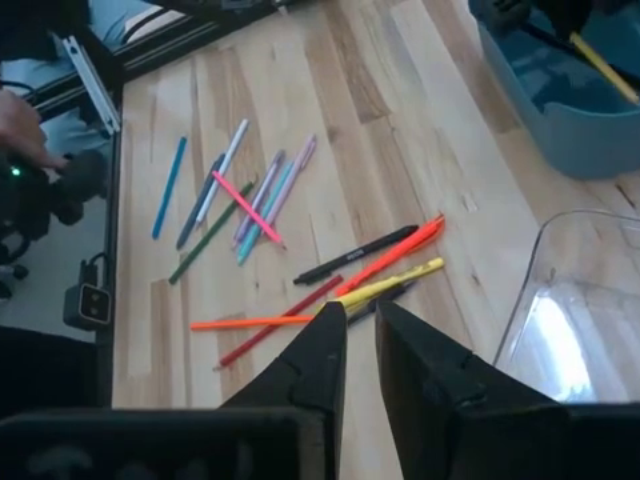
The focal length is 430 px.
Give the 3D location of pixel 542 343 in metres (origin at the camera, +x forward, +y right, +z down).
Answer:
(0.372, 0.192, 0.089)

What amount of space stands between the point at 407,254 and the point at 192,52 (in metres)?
0.521

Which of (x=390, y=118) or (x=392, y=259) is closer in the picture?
(x=392, y=259)

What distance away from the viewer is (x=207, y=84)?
669mm

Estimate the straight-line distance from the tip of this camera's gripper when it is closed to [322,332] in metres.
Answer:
0.026

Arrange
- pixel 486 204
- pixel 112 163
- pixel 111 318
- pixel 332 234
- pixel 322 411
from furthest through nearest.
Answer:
pixel 112 163
pixel 111 318
pixel 332 234
pixel 486 204
pixel 322 411

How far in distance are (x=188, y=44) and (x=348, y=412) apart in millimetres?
623

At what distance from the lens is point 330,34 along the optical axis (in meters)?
0.626

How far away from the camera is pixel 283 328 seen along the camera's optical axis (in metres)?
0.455

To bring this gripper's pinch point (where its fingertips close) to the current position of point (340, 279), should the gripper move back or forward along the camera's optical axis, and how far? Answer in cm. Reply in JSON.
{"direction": "forward", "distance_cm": 34.7}

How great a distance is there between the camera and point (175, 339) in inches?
19.40

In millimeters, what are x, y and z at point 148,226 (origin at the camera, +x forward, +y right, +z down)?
(581, -231, -19)

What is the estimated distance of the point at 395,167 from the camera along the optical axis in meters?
0.495

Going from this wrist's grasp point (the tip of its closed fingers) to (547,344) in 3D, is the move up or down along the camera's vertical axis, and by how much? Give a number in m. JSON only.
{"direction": "down", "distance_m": 0.071}

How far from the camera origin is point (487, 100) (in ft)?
1.617

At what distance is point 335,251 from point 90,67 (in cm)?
51.4

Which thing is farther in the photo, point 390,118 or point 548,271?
point 390,118

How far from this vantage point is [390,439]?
0.378 m

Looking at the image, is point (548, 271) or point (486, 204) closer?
point (548, 271)

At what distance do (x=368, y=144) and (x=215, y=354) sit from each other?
0.978ft

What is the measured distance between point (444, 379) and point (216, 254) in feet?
1.580

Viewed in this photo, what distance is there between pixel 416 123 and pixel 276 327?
0.285 m

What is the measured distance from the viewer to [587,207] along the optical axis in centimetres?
40.8

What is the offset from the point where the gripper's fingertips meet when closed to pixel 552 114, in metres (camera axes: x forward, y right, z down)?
(0.247, 0.182, -0.123)

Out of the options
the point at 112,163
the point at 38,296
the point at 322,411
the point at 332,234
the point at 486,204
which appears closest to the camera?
the point at 322,411

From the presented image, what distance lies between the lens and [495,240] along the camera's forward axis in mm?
423

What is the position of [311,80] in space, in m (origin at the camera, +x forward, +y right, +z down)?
(0.598, -0.012, -0.220)
